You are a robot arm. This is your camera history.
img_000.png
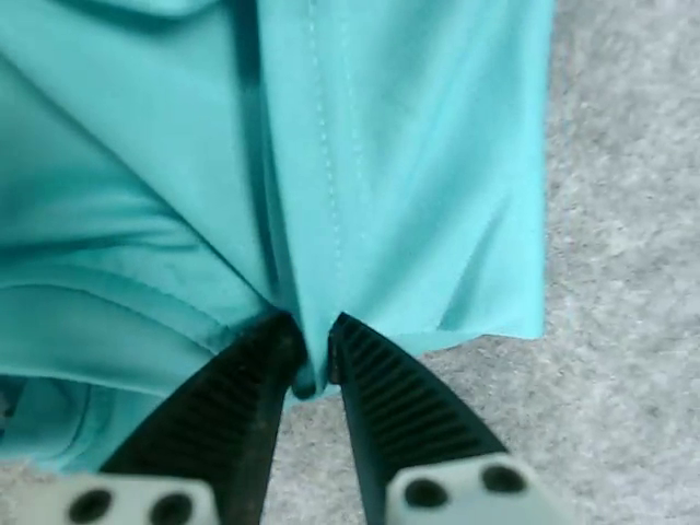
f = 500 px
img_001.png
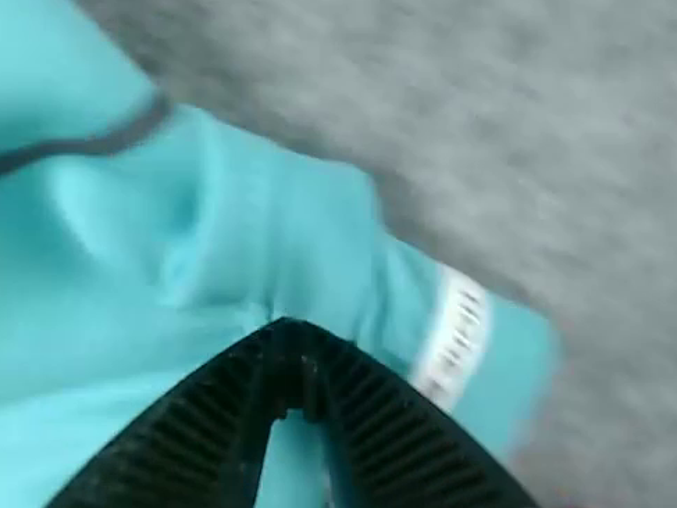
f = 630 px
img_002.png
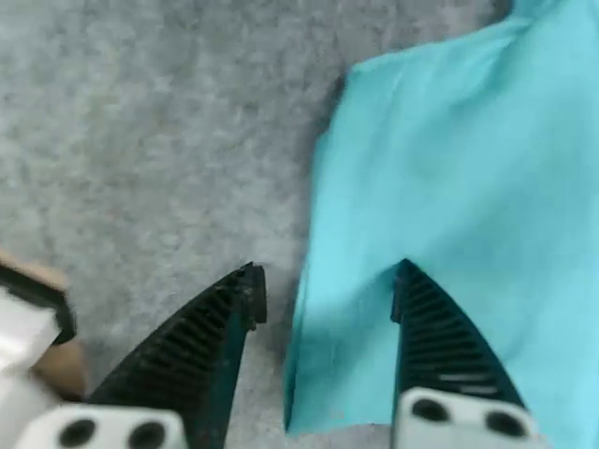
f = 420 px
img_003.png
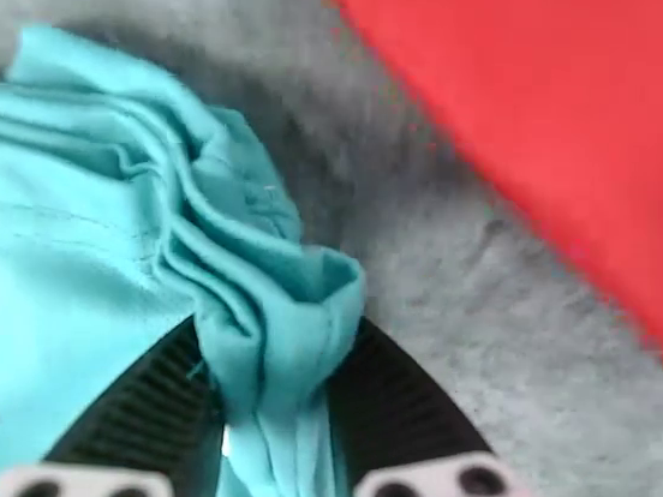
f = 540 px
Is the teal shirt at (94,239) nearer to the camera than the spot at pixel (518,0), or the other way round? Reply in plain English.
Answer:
The spot at pixel (518,0) is closer.
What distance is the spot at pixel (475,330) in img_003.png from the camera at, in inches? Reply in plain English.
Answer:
Estimated at 5.4 inches.
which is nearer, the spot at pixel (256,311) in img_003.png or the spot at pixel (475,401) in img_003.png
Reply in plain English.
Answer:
Closer: the spot at pixel (256,311) in img_003.png
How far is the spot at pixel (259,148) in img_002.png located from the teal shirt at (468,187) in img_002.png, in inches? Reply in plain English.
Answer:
Approximately 2.2 inches.
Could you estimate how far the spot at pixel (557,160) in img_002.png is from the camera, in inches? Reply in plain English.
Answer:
That's 4.1 inches.
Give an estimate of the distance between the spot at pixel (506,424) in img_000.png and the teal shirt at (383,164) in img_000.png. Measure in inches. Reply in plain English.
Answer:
About 4.0 inches apart.
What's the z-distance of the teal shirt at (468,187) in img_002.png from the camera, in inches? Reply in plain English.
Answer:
Close to 4.3 inches.
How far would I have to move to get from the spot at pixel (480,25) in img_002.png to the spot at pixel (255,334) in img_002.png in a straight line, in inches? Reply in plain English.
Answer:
~4.2 inches
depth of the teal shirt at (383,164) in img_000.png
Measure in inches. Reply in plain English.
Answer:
I'd estimate 4.9 inches.
